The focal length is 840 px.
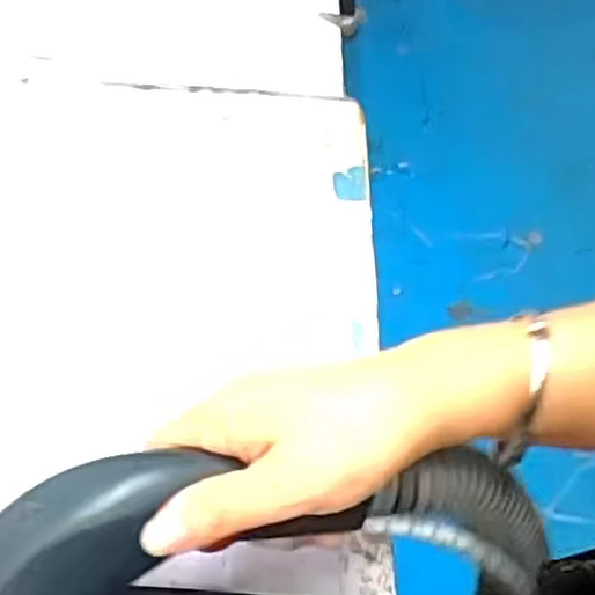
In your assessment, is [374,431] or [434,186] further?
[434,186]

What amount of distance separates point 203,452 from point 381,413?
7.6cm

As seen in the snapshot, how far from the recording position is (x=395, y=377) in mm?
351

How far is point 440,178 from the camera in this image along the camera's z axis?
1994 mm

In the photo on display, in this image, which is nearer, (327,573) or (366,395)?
(366,395)

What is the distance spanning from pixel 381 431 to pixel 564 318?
9.3cm

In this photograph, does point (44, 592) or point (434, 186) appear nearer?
point (44, 592)

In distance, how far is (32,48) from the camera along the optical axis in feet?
1.982

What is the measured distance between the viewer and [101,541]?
0.333 metres

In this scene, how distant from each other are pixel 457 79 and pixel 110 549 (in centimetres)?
198.7

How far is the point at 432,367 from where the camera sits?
13.88 inches

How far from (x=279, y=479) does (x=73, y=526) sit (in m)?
0.082

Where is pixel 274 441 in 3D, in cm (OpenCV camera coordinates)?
(-0.9, 5.7, 33.4)

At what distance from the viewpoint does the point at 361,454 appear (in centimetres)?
33.0

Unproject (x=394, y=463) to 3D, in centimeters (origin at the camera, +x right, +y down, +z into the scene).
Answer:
(3.7, 6.5, 33.6)

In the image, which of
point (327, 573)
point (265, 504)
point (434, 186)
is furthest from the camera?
point (434, 186)

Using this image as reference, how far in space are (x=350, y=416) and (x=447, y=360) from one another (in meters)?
0.050

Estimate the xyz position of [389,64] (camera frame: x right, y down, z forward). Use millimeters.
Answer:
(223, -569, 2054)

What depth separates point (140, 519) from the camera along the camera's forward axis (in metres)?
0.336

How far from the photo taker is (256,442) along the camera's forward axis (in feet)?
1.104

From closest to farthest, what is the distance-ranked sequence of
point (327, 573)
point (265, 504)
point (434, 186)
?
1. point (265, 504)
2. point (327, 573)
3. point (434, 186)

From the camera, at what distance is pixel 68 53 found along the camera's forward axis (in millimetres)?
617

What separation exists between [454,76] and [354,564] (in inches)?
74.05
